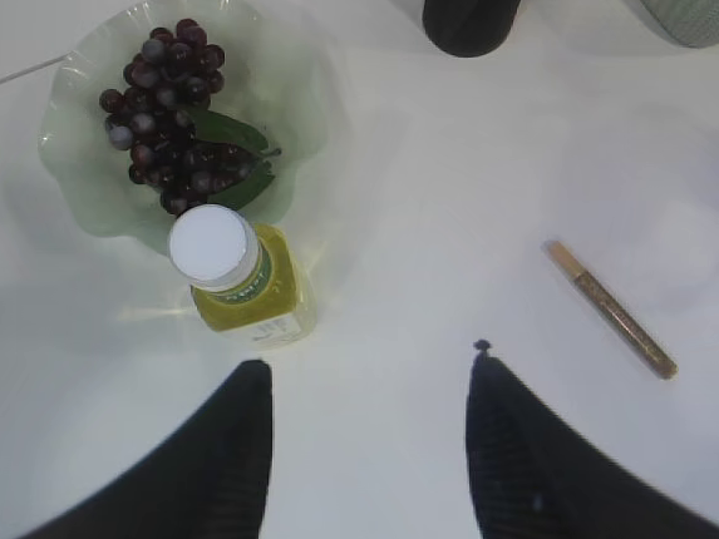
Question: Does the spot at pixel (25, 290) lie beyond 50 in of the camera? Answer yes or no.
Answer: No

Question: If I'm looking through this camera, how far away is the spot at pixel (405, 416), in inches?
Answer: Approximately 18.6 in

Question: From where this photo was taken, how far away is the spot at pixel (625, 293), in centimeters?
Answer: Approximately 48.9 cm

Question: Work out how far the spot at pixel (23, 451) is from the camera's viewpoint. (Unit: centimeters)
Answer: Approximately 47.4 cm

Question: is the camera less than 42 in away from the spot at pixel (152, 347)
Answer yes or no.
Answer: Yes

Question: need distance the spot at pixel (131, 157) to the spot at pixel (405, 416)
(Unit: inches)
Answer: Approximately 11.4 in

